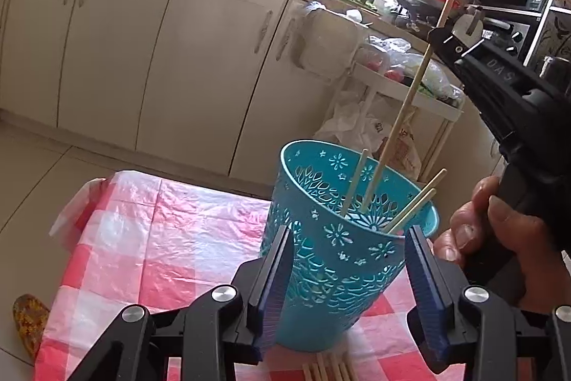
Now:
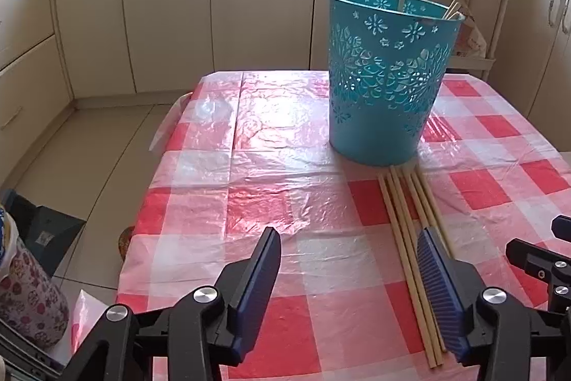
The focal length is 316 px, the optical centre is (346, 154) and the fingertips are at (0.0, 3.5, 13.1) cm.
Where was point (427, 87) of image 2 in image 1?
[377, 293]
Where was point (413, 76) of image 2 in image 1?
[366, 288]
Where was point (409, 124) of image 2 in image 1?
[346, 322]
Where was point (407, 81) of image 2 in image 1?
[357, 292]
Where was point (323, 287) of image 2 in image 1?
out of view
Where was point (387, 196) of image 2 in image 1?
out of view
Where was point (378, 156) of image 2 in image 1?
[305, 344]
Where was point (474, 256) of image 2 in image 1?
out of view
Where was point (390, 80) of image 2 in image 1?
[339, 291]
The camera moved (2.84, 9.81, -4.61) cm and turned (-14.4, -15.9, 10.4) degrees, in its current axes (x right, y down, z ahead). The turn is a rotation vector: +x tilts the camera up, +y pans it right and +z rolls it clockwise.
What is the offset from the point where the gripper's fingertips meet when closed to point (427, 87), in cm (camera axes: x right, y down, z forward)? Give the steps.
In image 1: (377, 293)
Lens distortion: too large to triangulate
Estimated depth ≈ 27.5 cm
Right of the camera ≈ 7.3 cm
Down from the camera ≈ -6.0 cm
From the fingertips = (right, down, depth) − fingertips = (7.3, -6.0, 27.5) − (0.0, 3.5, 13.1) = (7.3, -9.5, 14.4) cm
Between the fingers? no
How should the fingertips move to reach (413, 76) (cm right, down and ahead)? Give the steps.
In image 1: (366, 288)
Lens distortion: too large to triangulate
Estimated depth ≈ 25.8 cm
Right of the camera ≈ 5.7 cm
Down from the camera ≈ -6.6 cm
From the fingertips = (right, down, depth) − fingertips = (5.7, -6.6, 25.8) − (0.0, 3.5, 13.1) = (5.7, -10.1, 12.7) cm
Between the fingers? no
